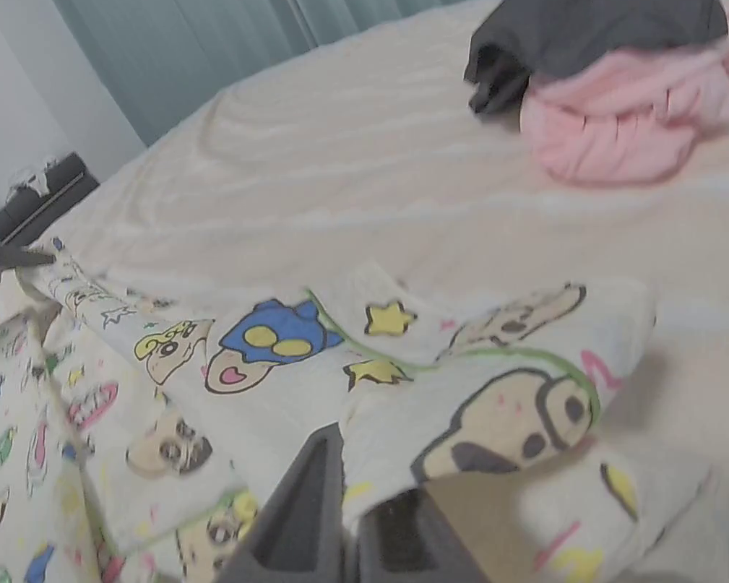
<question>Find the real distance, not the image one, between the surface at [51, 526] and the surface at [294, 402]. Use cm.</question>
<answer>They're about 16.3 cm apart.</answer>
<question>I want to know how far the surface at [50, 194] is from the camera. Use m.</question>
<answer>1.804 m.</answer>
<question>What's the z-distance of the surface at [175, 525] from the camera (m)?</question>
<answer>Roughly 0.126 m from the viewpoint.</answer>
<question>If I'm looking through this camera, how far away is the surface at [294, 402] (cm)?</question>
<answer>About 11.4 cm from the camera.</answer>
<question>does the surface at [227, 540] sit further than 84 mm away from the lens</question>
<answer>Yes.</answer>
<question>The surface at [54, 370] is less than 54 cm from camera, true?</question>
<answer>Yes.</answer>
